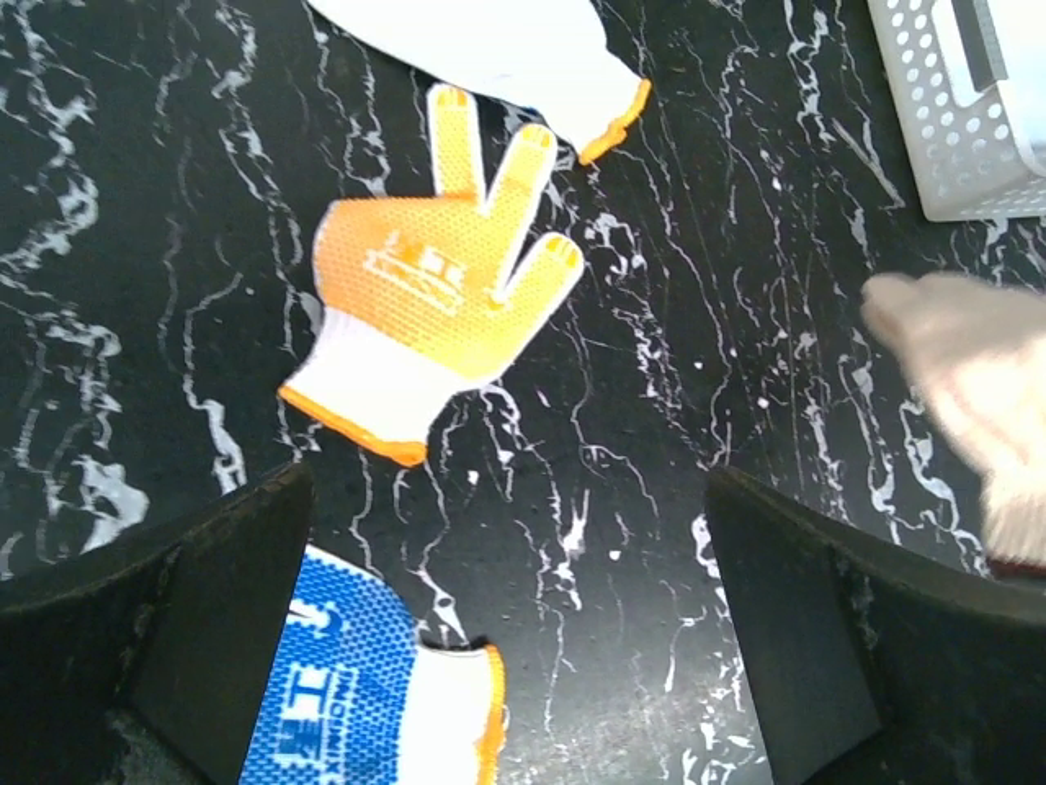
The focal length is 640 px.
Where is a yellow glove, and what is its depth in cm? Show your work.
Pixel: (430, 314)
Endpoints: (340, 202), (521, 351)
Size in pixels = sqrt((521 - 340)^2 + (351 - 202)^2) = 234 px
Actual size: about 12.2 cm
Depth = focal length * actual size / size in pixels = 640 * 12.2 / 234 = 33.4 cm
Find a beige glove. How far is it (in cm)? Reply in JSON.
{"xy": [965, 336], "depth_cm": 28.1}
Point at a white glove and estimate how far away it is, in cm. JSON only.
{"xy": [535, 53], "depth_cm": 39.0}
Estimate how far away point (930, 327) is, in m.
0.294
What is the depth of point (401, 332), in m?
0.329
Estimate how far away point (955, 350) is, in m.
0.280
